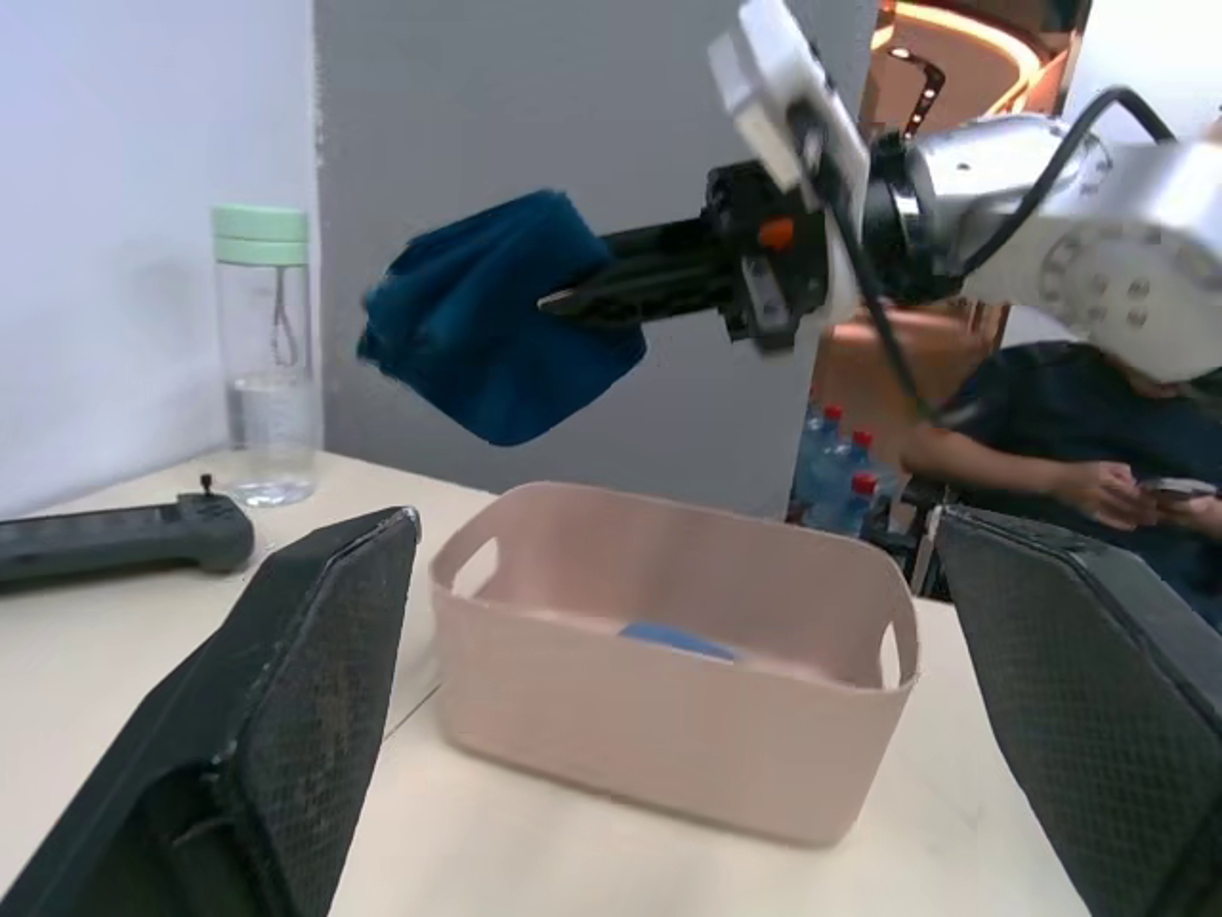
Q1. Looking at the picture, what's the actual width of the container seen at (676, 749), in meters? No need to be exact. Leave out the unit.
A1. 0.21

